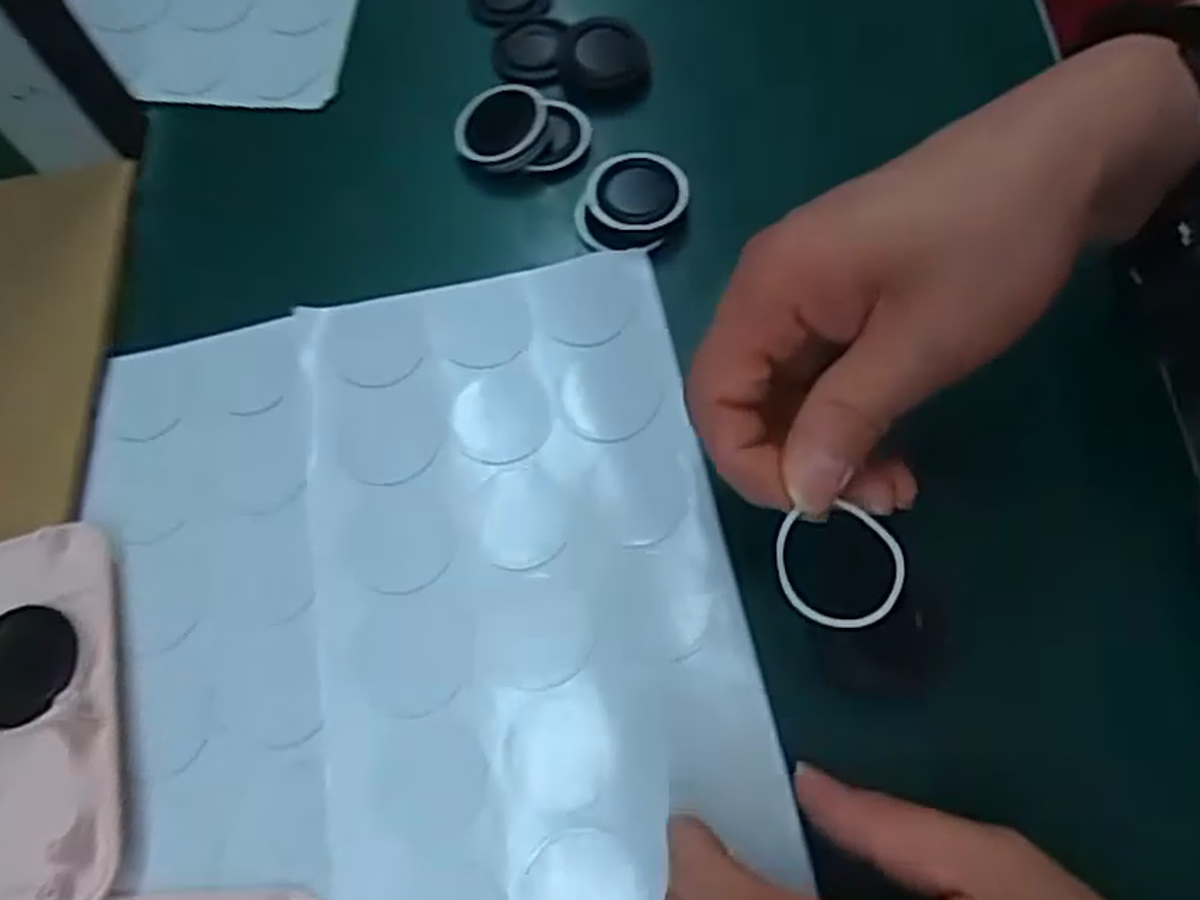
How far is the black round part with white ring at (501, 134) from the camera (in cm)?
38.8
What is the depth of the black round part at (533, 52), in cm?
41.4
